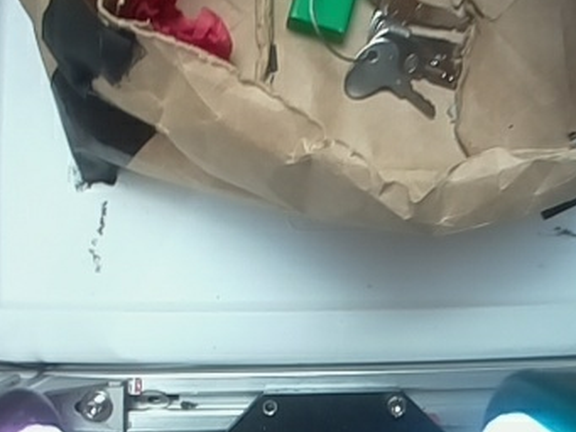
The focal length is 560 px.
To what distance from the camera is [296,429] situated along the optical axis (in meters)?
0.26

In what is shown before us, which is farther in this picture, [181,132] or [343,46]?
[343,46]

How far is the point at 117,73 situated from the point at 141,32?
23 mm

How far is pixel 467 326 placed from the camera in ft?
0.93

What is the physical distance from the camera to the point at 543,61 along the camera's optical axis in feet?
0.96

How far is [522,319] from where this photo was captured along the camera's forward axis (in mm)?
284

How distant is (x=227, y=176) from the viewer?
19.0cm

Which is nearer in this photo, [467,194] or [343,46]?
[467,194]

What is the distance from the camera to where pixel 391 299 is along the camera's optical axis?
283mm

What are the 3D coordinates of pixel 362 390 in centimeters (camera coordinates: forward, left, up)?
(27.7, -3.7, -8.7)

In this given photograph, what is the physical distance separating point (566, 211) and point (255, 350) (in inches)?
6.85

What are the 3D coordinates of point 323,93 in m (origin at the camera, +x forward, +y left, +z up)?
(0.291, -0.018, 0.063)

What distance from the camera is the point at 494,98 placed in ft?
0.96

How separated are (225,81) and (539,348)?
0.22m

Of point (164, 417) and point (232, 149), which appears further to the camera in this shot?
point (164, 417)

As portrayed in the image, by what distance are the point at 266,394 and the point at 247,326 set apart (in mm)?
34

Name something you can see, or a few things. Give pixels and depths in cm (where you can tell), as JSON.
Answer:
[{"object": "paper basin", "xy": [419, 178]}, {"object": "white tray", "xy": [250, 270], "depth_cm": 28.2}, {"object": "silver keys", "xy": [394, 51], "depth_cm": 29.0}]

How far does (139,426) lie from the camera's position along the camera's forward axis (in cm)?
27.6
